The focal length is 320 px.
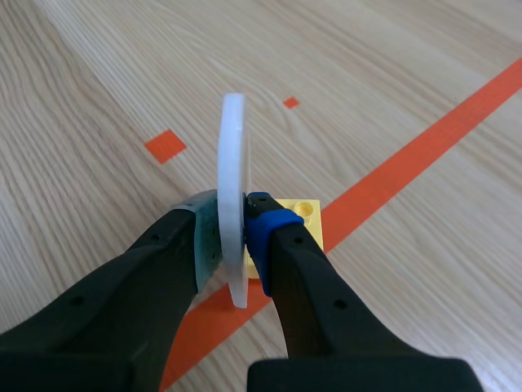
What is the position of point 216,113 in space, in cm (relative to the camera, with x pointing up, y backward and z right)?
(5.5, -22.0, -3.4)

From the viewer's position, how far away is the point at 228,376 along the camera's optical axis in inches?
5.35

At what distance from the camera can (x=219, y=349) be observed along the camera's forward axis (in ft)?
0.464

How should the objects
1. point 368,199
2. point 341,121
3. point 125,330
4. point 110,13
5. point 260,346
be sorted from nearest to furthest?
point 125,330 < point 260,346 < point 368,199 < point 341,121 < point 110,13

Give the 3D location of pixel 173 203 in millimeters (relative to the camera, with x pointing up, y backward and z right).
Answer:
(-5, -180, -52)

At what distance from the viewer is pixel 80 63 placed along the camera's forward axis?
23.8cm

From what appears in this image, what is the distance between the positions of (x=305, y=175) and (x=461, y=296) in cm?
10.6

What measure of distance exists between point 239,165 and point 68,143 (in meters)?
0.160

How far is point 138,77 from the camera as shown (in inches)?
9.22

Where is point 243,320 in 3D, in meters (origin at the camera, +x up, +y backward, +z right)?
(-0.059, -0.149, -0.011)

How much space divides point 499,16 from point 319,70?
0.230m

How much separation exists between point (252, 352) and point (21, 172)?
165 millimetres

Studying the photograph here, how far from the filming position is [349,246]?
0.174 metres

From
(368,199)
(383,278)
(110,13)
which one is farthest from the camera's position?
(110,13)

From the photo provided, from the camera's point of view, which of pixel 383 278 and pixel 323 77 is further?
pixel 323 77

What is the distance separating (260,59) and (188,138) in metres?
0.100

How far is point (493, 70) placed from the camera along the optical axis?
276 millimetres

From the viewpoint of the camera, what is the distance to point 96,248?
162 mm

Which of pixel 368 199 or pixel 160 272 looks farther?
pixel 368 199

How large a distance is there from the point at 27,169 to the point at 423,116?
0.266 m

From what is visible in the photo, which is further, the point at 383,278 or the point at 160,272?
the point at 383,278

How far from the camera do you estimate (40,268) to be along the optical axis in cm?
15.4

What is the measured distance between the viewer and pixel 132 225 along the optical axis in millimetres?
170
